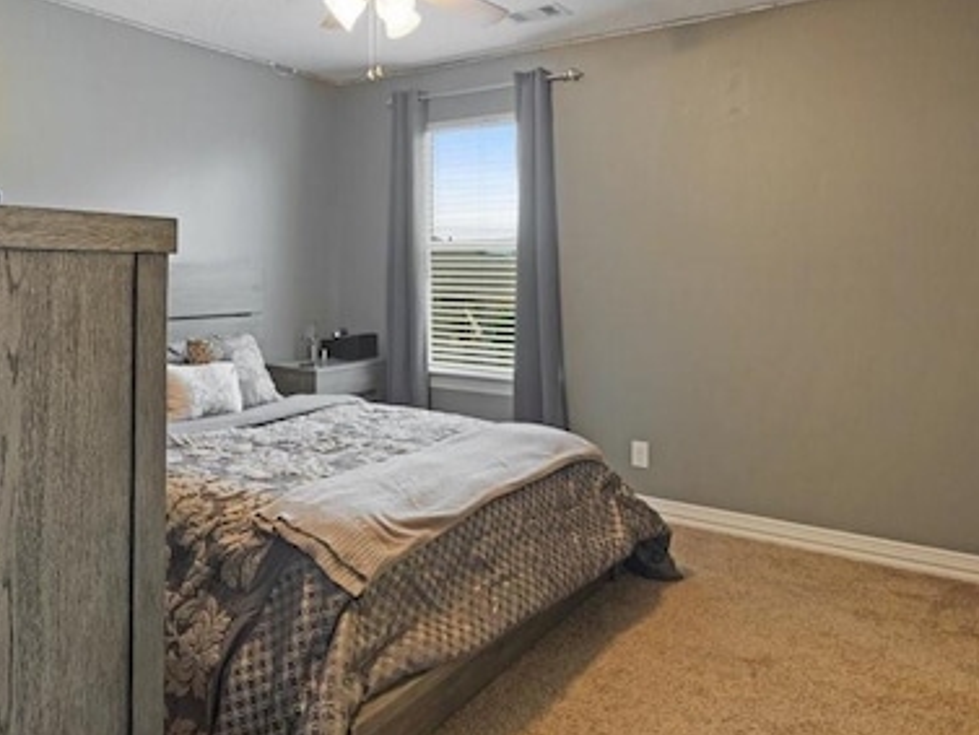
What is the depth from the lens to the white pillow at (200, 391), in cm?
368.6
